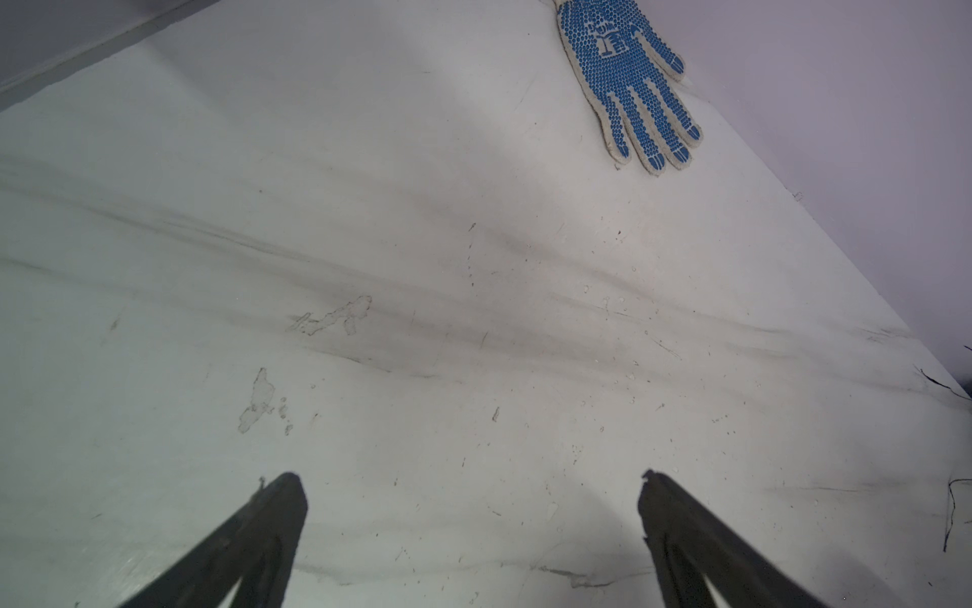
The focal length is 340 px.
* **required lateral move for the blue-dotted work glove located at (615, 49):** right
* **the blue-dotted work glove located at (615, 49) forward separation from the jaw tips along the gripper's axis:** 33.1 cm
